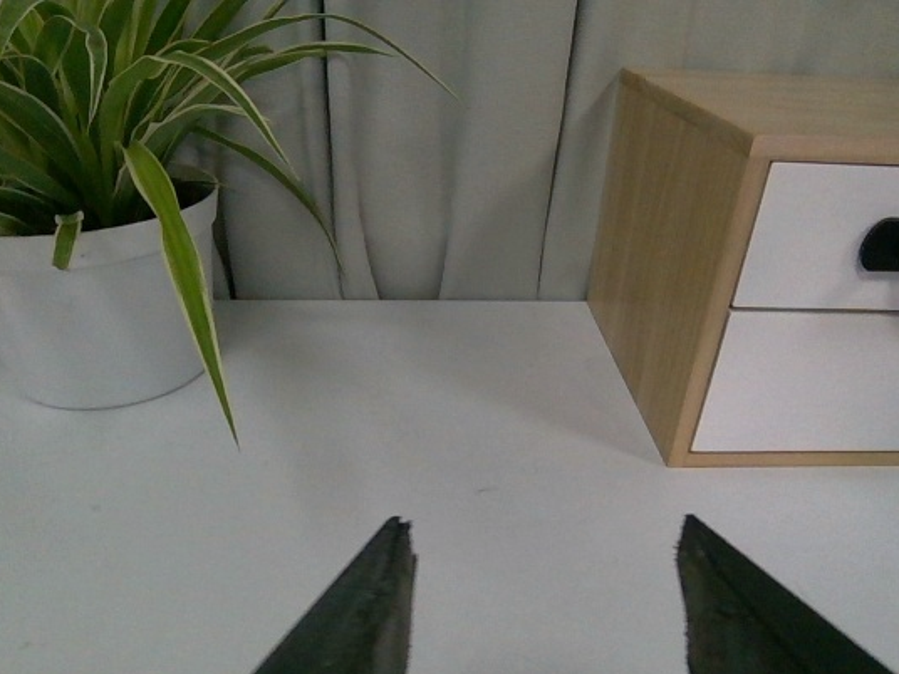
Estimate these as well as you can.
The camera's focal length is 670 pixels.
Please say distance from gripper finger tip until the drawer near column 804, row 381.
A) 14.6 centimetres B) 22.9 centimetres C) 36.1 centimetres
C
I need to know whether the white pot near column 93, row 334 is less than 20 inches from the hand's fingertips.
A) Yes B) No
A
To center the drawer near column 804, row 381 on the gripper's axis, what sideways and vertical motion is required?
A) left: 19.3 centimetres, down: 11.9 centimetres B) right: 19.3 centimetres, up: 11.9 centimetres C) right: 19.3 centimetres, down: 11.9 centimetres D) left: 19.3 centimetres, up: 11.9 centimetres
C
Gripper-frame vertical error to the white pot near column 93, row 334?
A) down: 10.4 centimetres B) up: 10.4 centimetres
A
